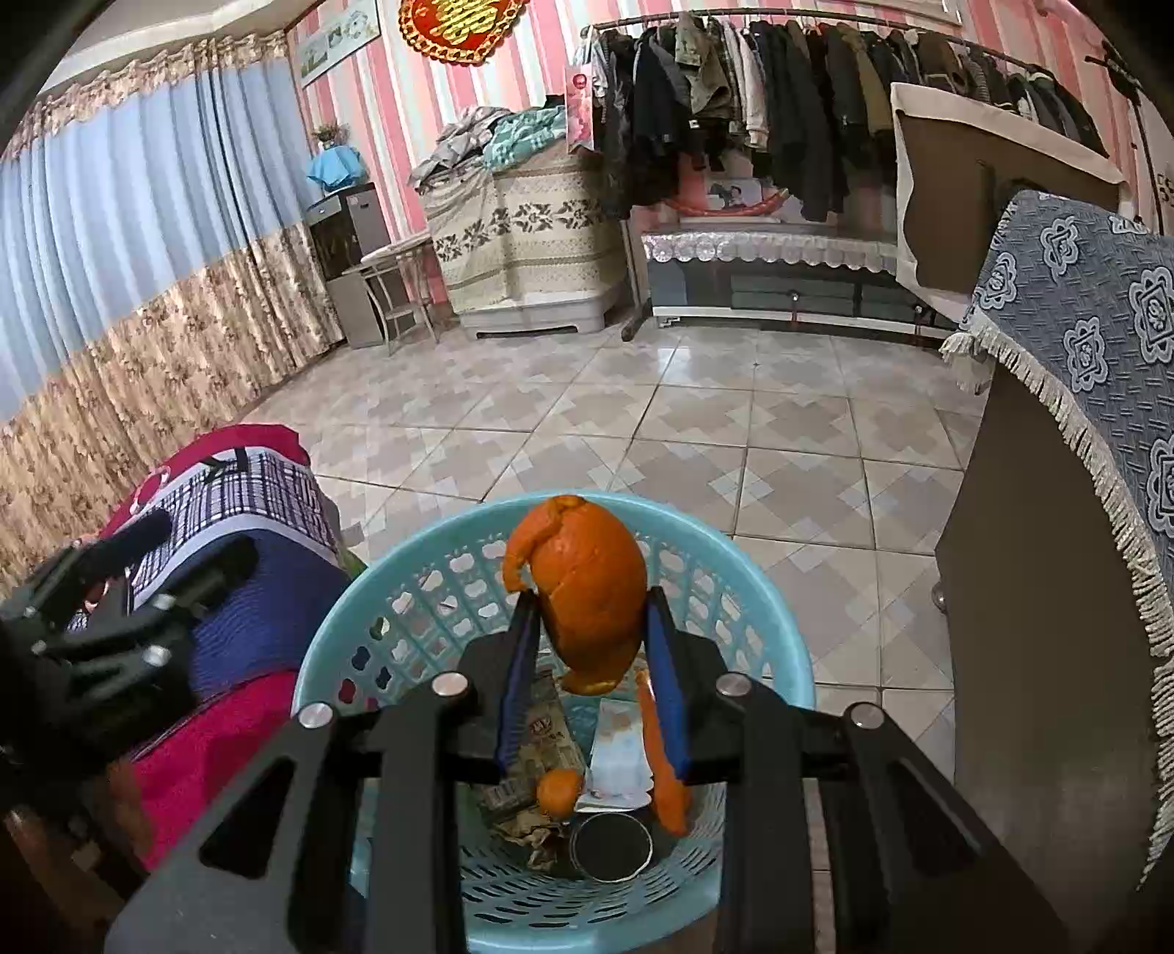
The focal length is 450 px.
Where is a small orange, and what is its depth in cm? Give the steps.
Position in the image: (585, 561)
Endpoints: (543, 615), (643, 557)
Size in the image = sqrt((643 - 543)^2 + (615 - 557)^2) = 116 px
Actual size ≈ 2.8 cm
Depth = focal length * actual size / size in the image = 450 * 2.8 / 116 = 10.9 cm
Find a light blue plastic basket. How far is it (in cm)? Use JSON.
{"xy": [401, 624], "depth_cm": 25.3}
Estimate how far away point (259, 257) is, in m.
1.877
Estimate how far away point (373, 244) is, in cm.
217.4
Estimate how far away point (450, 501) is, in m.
1.100
